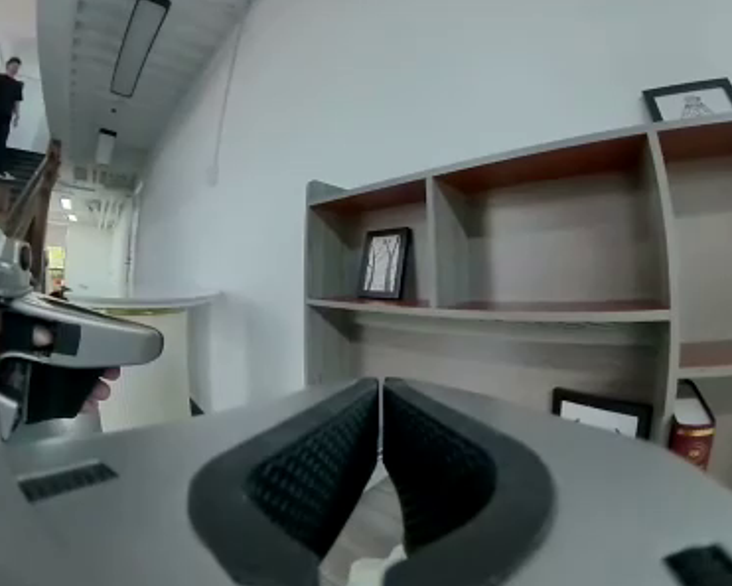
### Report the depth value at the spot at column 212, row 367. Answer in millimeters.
Roughly 1397 mm from the viewpoint.

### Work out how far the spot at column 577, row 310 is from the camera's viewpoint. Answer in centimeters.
Roughly 31.5 cm.

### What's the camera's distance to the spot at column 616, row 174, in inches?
Approximately 13.4 in.

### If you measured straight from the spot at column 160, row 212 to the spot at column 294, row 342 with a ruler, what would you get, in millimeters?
~2347 mm

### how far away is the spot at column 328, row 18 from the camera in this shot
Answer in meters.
About 0.793 m from the camera.

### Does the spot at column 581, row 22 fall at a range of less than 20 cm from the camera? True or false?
False

